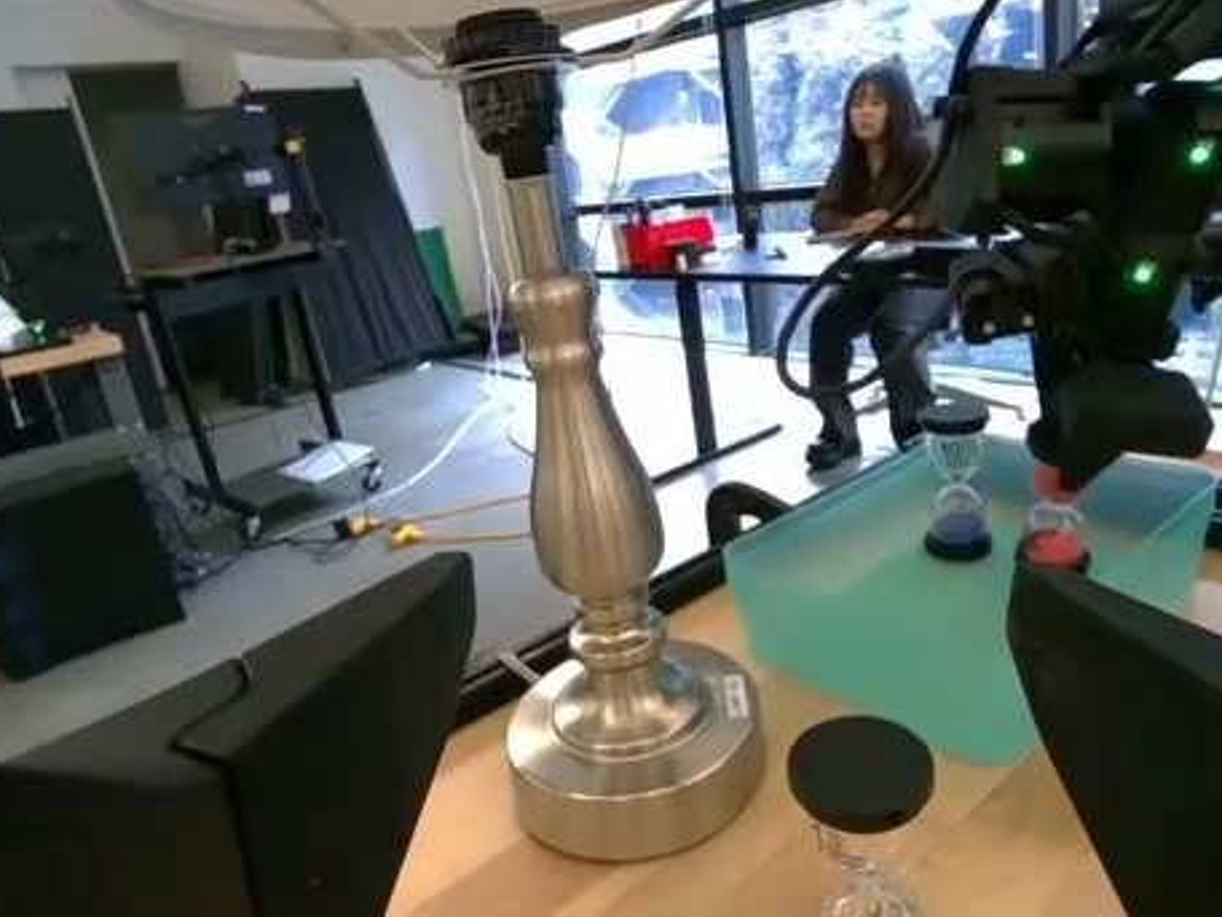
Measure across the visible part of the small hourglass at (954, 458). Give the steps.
Physical size: about 10.7 cm
Edge pixels: (953, 403), (957, 558)
Size in the image = sqrt((957 - 953)^2 + (558 - 403)^2) = 155 px
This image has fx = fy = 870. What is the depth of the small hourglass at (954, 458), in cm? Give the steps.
Depth = focal length * physical size / size in the image = 870 * 10.7 / 155 = 60.1 cm
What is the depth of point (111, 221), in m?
3.487
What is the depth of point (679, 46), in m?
4.093
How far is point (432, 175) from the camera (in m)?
5.169
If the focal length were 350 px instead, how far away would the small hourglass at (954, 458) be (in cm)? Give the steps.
Depth = focal length * physical size / size in the image = 350 * 10.7 / 155 = 24.2 cm
